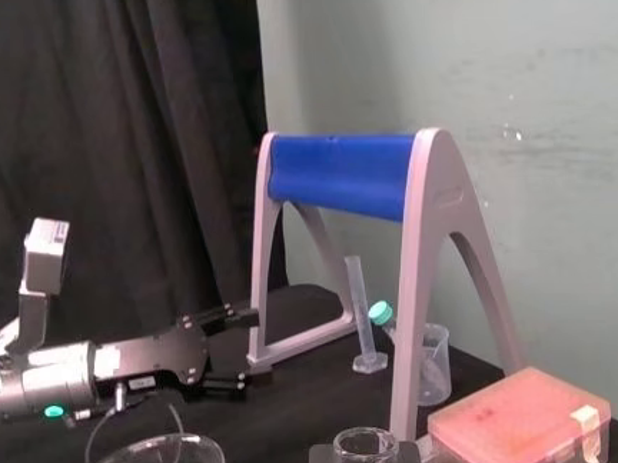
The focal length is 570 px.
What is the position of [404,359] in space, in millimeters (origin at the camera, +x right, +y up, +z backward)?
(75, -101, -435)

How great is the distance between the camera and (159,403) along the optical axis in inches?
25.68

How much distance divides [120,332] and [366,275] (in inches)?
23.29

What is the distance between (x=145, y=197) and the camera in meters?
1.19

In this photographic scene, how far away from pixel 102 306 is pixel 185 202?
1.193 ft

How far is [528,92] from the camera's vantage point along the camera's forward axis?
0.79 m

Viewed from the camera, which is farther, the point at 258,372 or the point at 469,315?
the point at 469,315

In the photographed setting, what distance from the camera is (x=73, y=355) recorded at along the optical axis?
47.2 cm

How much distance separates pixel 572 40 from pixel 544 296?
0.37 m

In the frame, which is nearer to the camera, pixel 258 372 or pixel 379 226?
pixel 258 372

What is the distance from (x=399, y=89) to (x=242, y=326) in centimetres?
65.3

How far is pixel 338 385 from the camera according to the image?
0.61m

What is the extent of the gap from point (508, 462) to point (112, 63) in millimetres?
1051

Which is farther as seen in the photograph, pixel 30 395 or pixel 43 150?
pixel 43 150

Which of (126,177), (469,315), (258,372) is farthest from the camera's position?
(126,177)

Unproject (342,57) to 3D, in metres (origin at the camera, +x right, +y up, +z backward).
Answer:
(0.070, 0.356, -1.177)

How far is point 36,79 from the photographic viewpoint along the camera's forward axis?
118.0 cm

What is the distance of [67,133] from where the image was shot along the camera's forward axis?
3.964 feet

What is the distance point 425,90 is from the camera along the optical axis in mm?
976

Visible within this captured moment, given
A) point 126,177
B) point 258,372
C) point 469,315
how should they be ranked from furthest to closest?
point 126,177
point 469,315
point 258,372

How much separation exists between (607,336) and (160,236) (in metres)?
0.82

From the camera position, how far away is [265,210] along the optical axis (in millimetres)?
662

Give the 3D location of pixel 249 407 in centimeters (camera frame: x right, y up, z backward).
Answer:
(-6.4, -19.3, -60.5)
